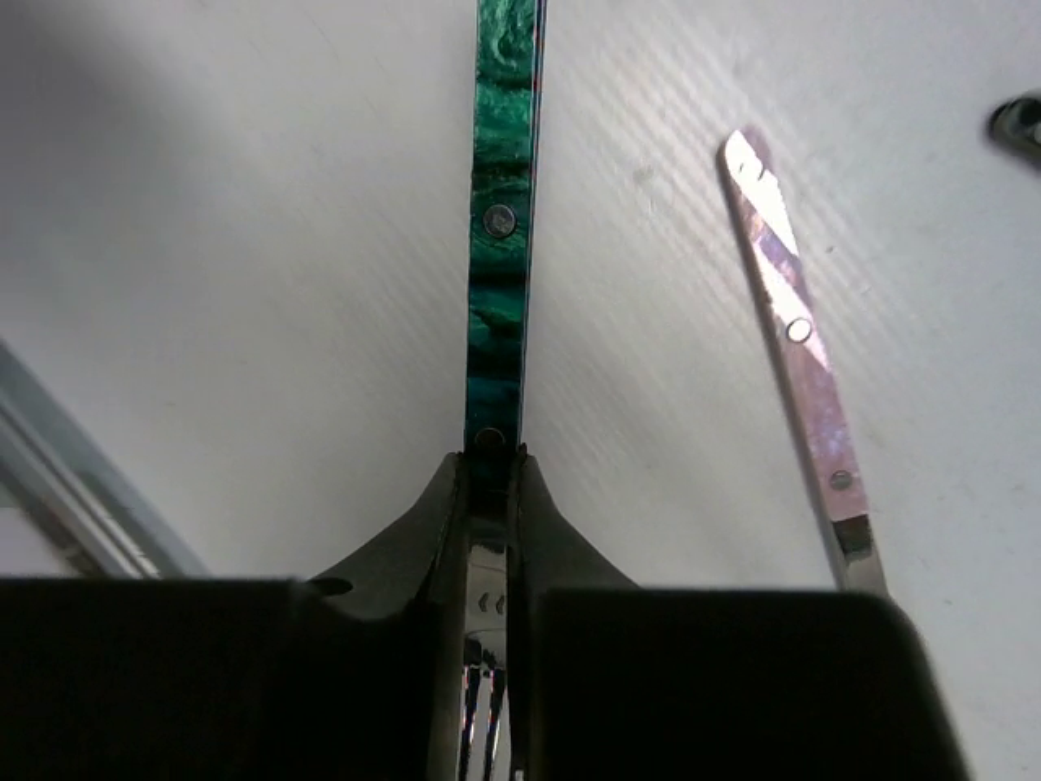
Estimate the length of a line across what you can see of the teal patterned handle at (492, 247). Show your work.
Physical span: about 1.2 cm
Edges: (470, 247), (528, 249)
Span in the image = sqrt((528 - 470)^2 + (249 - 247)^2) = 58 px
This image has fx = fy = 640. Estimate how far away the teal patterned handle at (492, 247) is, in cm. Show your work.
Distance from the camera = focal length * physical span / span in the image = 640 * 1.2 / 58 = 13.2 cm
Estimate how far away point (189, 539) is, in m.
0.231
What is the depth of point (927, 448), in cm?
19.1
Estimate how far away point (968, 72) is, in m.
0.170
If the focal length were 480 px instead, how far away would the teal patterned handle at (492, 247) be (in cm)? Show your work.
Distance from the camera = focal length * physical span / span in the image = 480 * 1.2 / 58 = 9.9 cm
